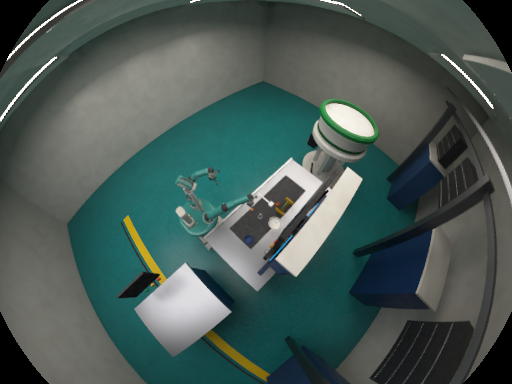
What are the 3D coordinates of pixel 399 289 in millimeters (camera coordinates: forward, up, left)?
(1312, -1198, -1763)

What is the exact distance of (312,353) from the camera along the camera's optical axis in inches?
68.29

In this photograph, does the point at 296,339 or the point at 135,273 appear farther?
the point at 135,273

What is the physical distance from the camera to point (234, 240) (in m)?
1.966

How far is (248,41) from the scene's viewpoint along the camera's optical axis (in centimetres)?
383.7

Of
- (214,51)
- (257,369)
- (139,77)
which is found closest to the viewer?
(257,369)

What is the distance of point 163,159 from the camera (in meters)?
3.702

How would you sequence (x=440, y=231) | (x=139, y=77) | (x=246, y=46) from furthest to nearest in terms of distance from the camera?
(x=246, y=46)
(x=139, y=77)
(x=440, y=231)

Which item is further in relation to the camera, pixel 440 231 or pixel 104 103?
pixel 104 103

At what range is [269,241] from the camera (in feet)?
6.471

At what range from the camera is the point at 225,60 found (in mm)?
3910

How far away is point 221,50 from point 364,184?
204.93 inches

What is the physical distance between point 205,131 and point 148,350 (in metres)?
5.200

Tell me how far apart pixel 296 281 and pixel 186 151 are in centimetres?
366.8

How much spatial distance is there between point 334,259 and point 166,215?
3.316m

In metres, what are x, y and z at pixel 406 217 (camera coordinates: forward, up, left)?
(3.110, -0.650, -3.835)

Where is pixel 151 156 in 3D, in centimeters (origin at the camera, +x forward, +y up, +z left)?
(375.2, 91.4, 269.0)

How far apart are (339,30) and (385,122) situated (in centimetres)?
280.5

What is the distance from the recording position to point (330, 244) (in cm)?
285.9

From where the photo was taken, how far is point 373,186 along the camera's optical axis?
3.503 m

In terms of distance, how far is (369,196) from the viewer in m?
3.367

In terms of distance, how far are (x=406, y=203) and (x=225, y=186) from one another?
421.1 cm

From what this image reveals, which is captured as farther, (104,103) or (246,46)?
(246,46)
